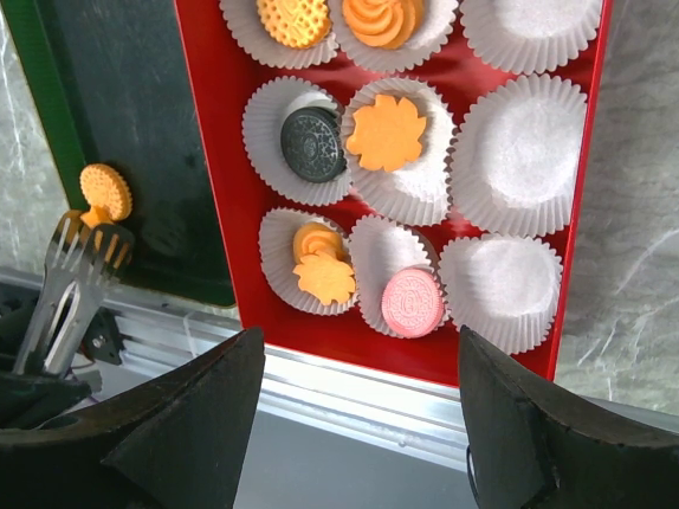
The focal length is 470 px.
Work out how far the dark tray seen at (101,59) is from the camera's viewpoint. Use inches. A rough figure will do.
Roughly 13 inches.
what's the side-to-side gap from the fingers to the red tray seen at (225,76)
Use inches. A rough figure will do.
Probably 3 inches to the left.
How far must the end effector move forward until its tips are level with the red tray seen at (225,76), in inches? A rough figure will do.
Looks like 7 inches.
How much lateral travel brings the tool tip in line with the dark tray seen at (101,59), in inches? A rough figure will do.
8 inches to the left.
